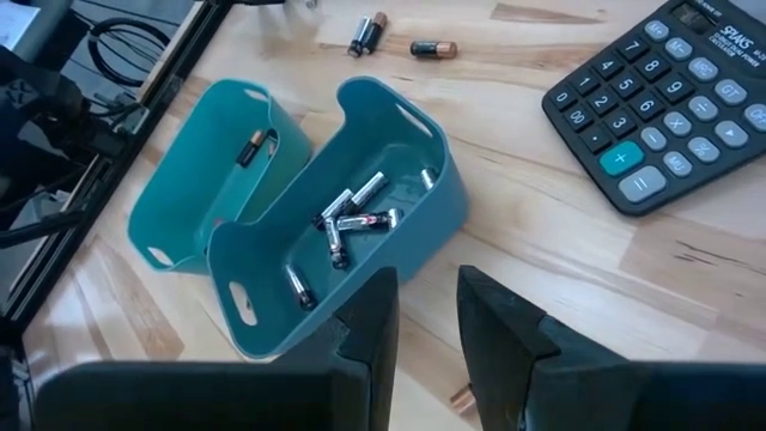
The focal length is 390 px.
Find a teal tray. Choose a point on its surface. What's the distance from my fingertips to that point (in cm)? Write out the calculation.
Where the fingertips would meet: pixel (424, 286), depth: about 10.9 cm
Teal tray: pixel (204, 192), depth: about 47.0 cm
Forward = object depth - fingertip depth = 47.0 - 10.9 = 36.1 cm
Right of the fingertips: about -23.2 cm
Down from the fingertips: about -5.2 cm
Total distance = sqrt(forward^2 + right^2 + down^2) = sqrt(36.1^2 + (-23.2)^2 + (-5.2)^2) = 43.2 cm
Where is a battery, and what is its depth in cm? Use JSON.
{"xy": [424, 48], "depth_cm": 38.1}
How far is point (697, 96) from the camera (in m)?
0.226
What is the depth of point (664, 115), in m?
0.235
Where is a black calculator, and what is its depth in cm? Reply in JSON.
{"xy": [655, 113], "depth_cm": 23.6}
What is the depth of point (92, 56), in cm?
126.3
